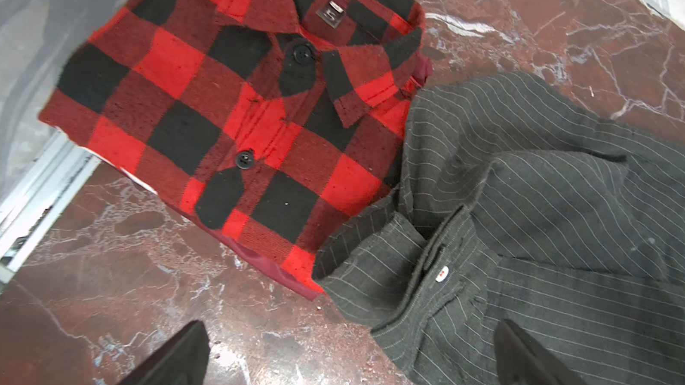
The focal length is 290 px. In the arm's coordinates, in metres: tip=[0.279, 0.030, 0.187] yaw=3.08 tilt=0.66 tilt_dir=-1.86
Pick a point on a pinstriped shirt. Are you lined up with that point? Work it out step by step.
Pinstriped shirt: pixel (548, 219)
Going straight down, the gripper lands at: (322, 284)
Gap right in the picture ≈ 0.230 m
Gap up in the picture ≈ 0.039 m
Picture right, in the arm's axes = (cos(yaw), sin(yaw)) = (cos(3.08), sin(3.08)) = (-0.998, 0.062)
Picture up, in the arm's axes = (-sin(yaw), cos(yaw)) = (-0.062, -0.998)
Move = gap right × picture right + gap up × picture up = 0.230 × (-0.998, 0.062) + 0.039 × (-0.062, -0.998) = (-0.232, -0.025) m
Goal = tip + move = (0.279, 0.030) + (-0.232, -0.025) = (0.047, 0.005) m
Distance to move = √((-0.232)² + (-0.025)²) = 0.233 m
Lined up (within 0.02 m)? 0.233 ≥ 0.02, so no
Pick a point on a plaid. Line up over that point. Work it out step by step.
Plaid: pixel (219, 71)
Going straight down, the gripper lands at: (322, 284)
Gap right in the picture ≈ -0.075 m
Gap up in the picture ≈ 0.140 m
Picture right, in the arm's axes = (cos(yaw), sin(yaw)) = (cos(3.08), sin(3.08)) = (-0.998, 0.062)
Picture up, in the arm's axes = (-sin(yaw), cos(yaw)) = (-0.062, -0.998)
Move = gap right × picture right + gap up × picture up = -0.075 × (-0.998, 0.062) + 0.140 × (-0.062, -0.998) = (0.066, -0.144) m
Goal = tip + move = (0.279, 0.030) + (0.066, -0.144) = (0.345, -0.114) m
Distance to move = √(0.066² + (-0.144)²) = 0.158 m
Lined up already (within 0.02 m)? 0.158 ≥ 0.02, so no
